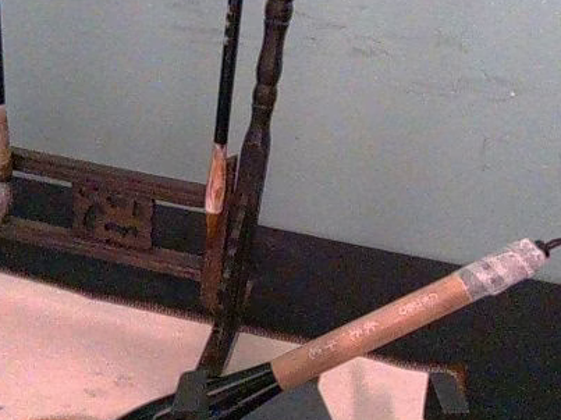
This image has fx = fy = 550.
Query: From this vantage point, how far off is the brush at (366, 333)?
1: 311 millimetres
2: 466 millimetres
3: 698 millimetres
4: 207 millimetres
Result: 4
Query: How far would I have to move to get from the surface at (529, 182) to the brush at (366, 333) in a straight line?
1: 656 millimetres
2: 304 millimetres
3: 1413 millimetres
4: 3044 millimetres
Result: 2
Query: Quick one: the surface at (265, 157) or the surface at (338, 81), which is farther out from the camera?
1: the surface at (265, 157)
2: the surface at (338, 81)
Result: 2
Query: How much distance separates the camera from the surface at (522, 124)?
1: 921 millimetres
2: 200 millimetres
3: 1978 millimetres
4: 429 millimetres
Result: 4
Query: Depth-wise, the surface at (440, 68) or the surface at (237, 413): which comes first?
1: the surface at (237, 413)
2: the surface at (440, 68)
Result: 1
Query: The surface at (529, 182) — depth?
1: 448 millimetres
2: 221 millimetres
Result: 1
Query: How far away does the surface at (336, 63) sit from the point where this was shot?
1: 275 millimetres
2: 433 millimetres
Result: 2
